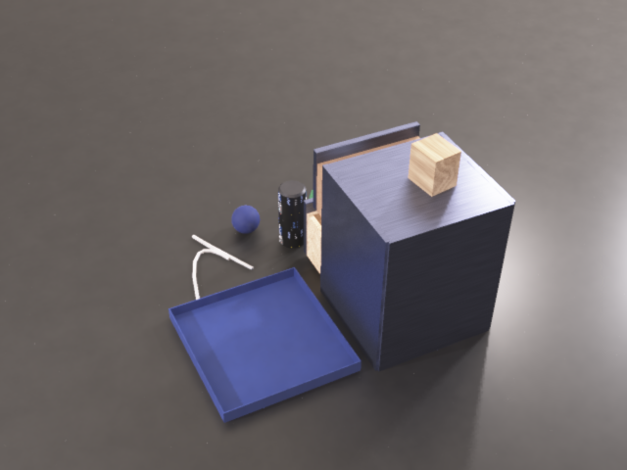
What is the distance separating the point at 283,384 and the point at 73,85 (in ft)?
3.62

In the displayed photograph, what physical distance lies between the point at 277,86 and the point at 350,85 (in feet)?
0.60

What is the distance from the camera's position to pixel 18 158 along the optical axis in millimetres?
1967

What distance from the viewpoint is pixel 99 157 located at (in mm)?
1972

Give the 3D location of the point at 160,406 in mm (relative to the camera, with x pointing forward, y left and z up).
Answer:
(1442, 251, -281)

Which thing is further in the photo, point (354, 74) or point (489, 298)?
point (354, 74)

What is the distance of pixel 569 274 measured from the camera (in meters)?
1.69

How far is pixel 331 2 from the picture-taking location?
101.05 inches

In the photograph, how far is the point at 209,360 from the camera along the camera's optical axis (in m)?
1.51

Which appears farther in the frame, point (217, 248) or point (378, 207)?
point (217, 248)

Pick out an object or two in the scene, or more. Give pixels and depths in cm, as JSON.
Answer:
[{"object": "can", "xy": [291, 213], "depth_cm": 168.0}, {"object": "ball", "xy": [245, 219], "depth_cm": 173.6}]

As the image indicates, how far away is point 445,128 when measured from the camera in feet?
6.79

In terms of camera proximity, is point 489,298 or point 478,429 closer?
point 478,429

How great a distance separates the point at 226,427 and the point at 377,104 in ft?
3.32

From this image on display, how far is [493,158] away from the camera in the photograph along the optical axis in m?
1.98

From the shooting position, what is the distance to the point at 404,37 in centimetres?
240.7

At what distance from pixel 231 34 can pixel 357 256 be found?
117.7 centimetres

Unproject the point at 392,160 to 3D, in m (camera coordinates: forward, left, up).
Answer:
(1.475, -0.132, 0.125)
